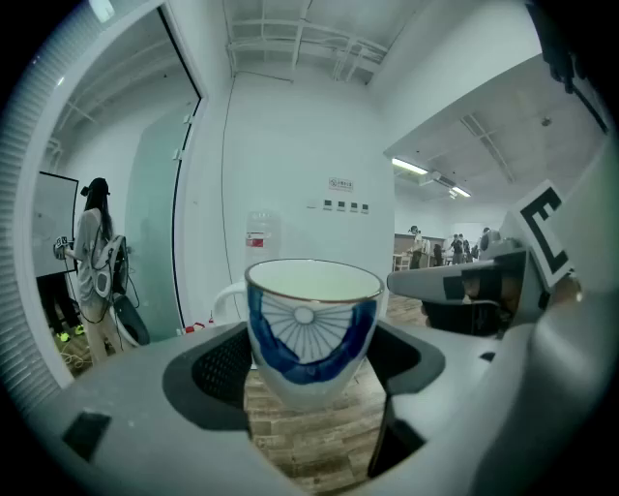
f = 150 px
The surface at [298, 184] is less than 280 centimeters from camera, true?
Answer:
Yes
The surface at [409, 156] is less than 500 centimeters from camera, true?
Answer:
Yes
The surface at [208, 176] is less than 170 centimeters from camera, true?
Answer:
Yes
